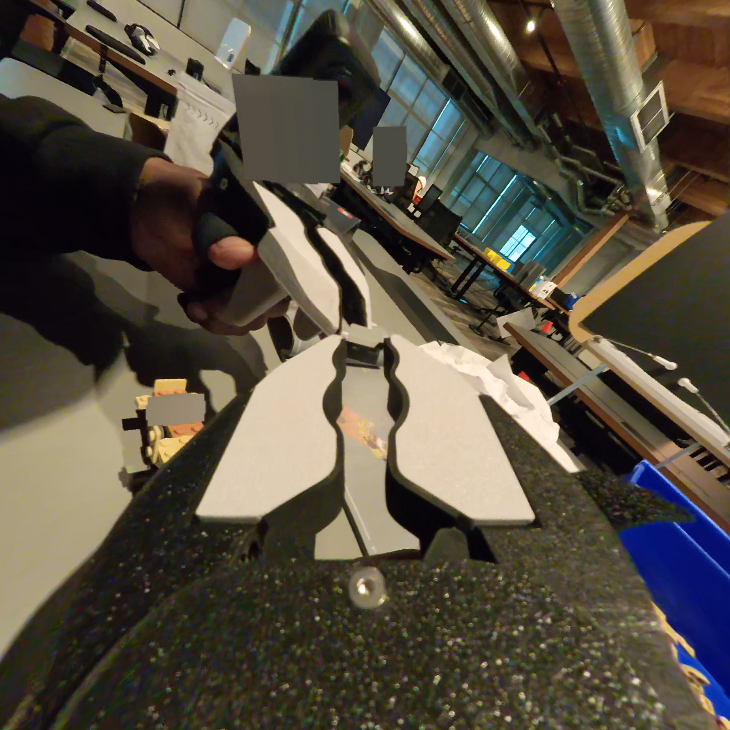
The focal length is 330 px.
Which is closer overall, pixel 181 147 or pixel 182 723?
pixel 182 723

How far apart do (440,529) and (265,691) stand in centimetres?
3.9

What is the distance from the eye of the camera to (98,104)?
1.819 feet

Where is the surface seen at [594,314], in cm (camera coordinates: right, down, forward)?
(36.4, -8.0, 51.5)

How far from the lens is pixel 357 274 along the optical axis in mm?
198

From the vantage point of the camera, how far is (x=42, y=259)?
0.244 meters

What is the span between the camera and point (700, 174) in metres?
4.544

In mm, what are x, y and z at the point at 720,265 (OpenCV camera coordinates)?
(482, -135, 439)

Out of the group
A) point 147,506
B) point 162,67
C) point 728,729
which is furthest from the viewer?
point 162,67

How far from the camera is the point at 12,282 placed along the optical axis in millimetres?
215

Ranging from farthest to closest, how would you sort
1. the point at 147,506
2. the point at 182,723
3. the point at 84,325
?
the point at 84,325 → the point at 147,506 → the point at 182,723

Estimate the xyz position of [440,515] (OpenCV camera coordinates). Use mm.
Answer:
(15, 30, 66)

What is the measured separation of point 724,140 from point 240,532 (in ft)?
19.607

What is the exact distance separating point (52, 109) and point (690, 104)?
17.081ft

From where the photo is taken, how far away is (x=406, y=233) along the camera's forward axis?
2422mm

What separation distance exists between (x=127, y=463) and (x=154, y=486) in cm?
13.5

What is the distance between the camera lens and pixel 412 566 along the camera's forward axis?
0.172ft

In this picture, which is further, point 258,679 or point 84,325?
point 84,325

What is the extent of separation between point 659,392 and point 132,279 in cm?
60.8

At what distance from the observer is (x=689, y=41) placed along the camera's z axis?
3.086 metres

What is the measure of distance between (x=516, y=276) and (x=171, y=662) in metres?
4.641

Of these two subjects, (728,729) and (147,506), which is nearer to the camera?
(147,506)

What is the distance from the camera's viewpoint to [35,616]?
0.120 metres
